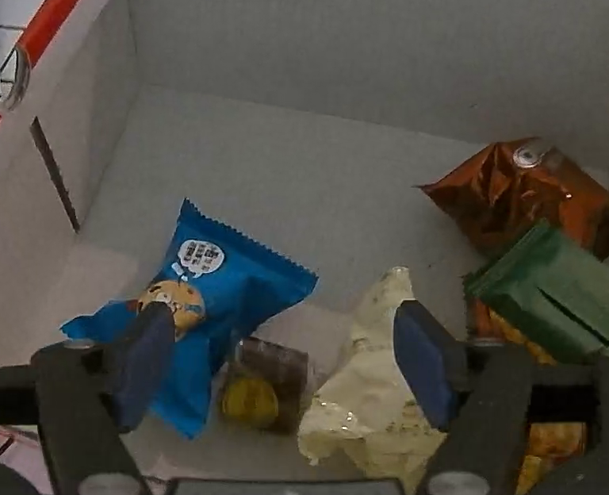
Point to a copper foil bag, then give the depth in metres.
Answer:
[530, 192], 0.231 metres

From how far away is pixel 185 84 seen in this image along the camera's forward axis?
0.307m

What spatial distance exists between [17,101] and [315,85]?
0.521ft

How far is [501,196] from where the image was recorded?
23.7 cm

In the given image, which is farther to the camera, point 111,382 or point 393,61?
point 393,61

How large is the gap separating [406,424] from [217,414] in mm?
84

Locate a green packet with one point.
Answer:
(569,303)

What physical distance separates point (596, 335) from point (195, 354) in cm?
14.1

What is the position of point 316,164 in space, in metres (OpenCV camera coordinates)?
(0.006, -0.042, 0.298)

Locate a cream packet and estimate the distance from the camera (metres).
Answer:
(371, 406), 0.188 metres

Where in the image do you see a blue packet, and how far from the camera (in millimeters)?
[212, 279], 223 millimeters

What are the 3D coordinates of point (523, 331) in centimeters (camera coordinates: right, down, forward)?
(7.3, 2.9, 18.7)

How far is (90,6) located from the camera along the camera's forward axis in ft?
0.703

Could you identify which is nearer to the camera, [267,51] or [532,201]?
[532,201]

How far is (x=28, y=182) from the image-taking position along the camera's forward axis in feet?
0.677

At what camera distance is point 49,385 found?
0.087m

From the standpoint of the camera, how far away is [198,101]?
310 millimetres

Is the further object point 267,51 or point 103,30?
point 267,51

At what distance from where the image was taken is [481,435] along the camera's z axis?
76 mm

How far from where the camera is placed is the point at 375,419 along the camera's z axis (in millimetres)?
186

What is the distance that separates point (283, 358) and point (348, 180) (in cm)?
11.0

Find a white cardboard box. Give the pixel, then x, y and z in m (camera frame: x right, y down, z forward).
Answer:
(371,25), at (0.032, -0.103, 0.263)
